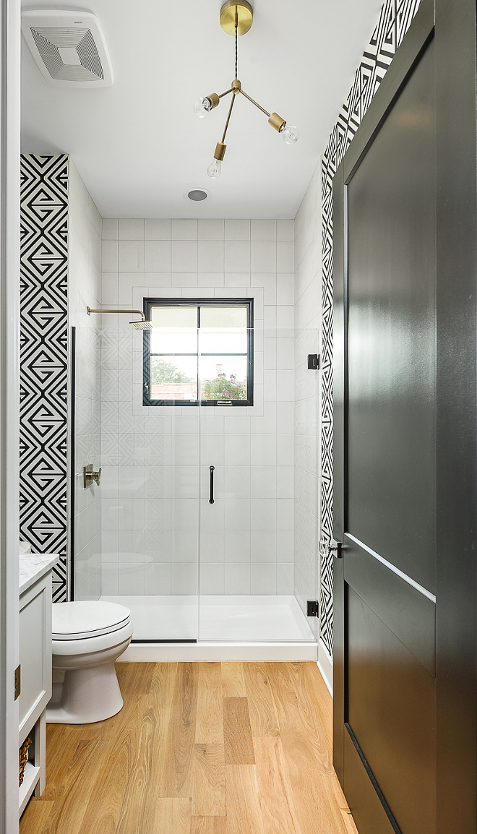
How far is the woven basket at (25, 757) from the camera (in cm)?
169.9
